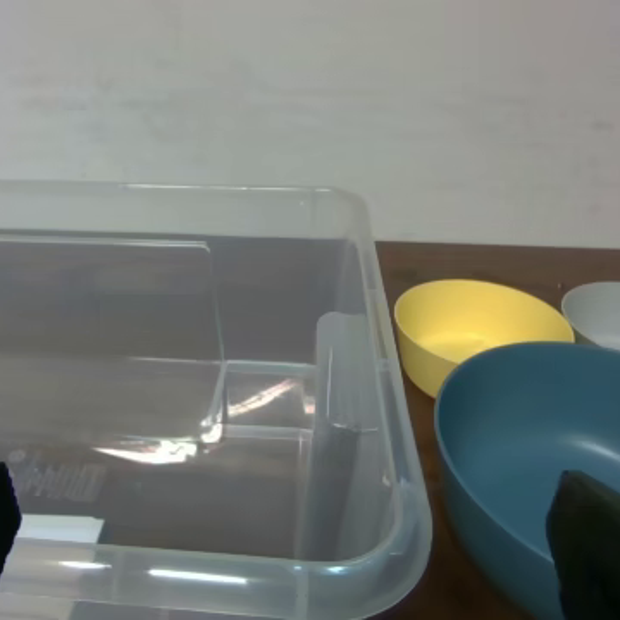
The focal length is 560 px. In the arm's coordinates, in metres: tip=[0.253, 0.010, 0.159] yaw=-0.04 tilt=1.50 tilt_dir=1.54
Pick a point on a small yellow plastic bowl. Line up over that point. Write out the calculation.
Small yellow plastic bowl: pixel (460, 317)
Where the gripper would land: below the picture
Gap right in the picture ≈ 0.141 m
Gap up in the picture ≈ 0.329 m
Picture right, in the arm's axes = (cos(yaw), sin(yaw)) = (cos(-0.04), sin(-0.04)) = (0.999, -0.040)
Picture up, in the arm's axes = (-sin(yaw), cos(yaw)) = (0.040, 0.999)
Move = gap right × picture right + gap up × picture up = 0.141 × (0.999, -0.040) + 0.329 × (0.040, 0.999) = (0.154, 0.323) m
Target = tip + move = (0.253, 0.010) + (0.154, 0.323) = (0.407, 0.333) m
Distance to move = √(0.154² + 0.323²) = 0.358 m
Lined up already (within 0.02 m)? 0.358 ≥ 0.02, so no
